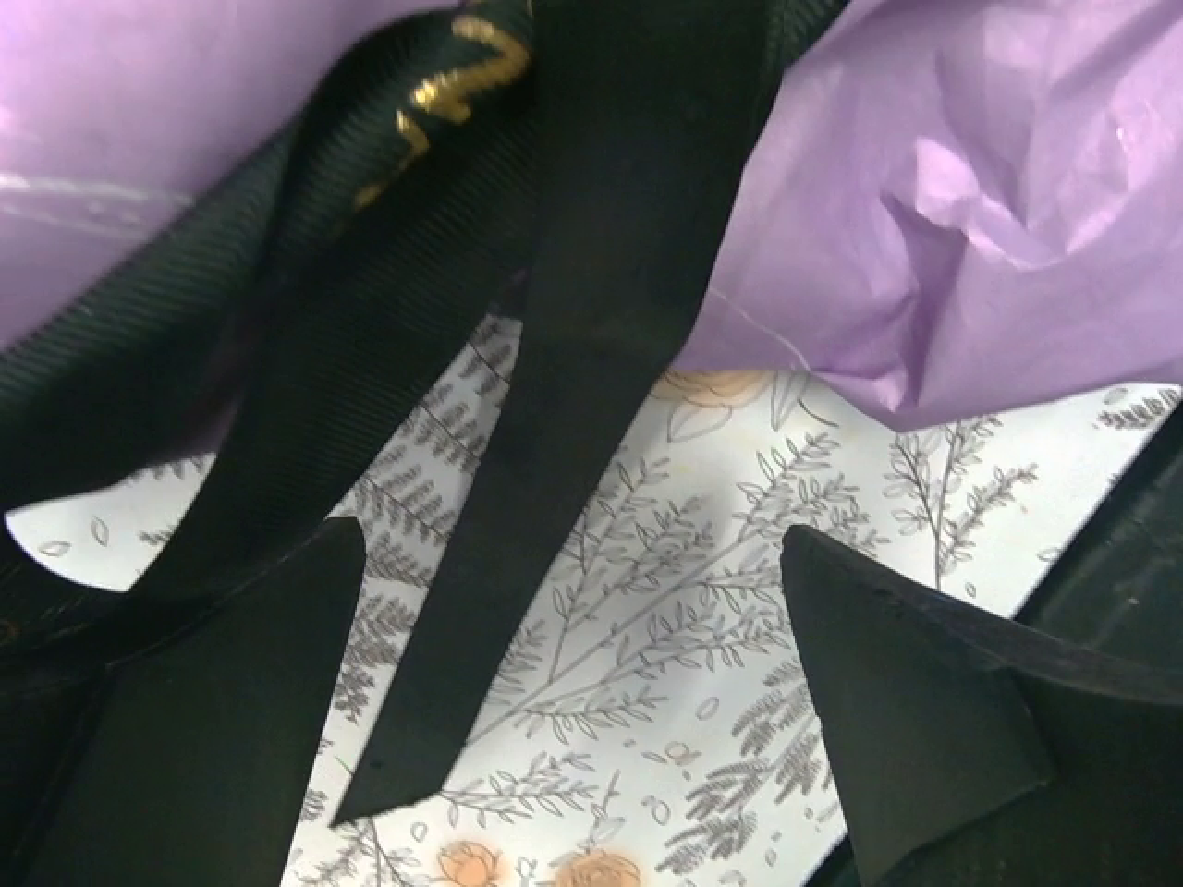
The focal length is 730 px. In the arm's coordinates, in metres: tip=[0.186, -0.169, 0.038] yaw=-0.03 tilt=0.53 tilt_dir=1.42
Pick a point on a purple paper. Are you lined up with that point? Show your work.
Purple paper: pixel (954, 241)
Going straight down, the gripper lands at: (565, 497)
Error right in the picture ≈ 0.060 m
Error up in the picture ≈ 0.061 m
Picture right, in the arm's axes = (cos(yaw), sin(yaw)) = (cos(-0.03), sin(-0.03)) = (1.000, -0.030)
Picture up, in the arm's axes = (-sin(yaw), cos(yaw)) = (0.030, 1.000)
Move = error right * picture right + error up * picture up = 0.060 * (1.000, -0.030) + 0.061 * (0.030, 1.000) = (0.062, 0.059) m
Goal = tip + move = (0.186, -0.169) + (0.062, 0.059) = (0.248, -0.110) m
Distance to move = sqrt(0.062^2 + 0.059^2) = 0.086 m
Lined up (within 0.02 m)? 0.086 >= 0.02, so no
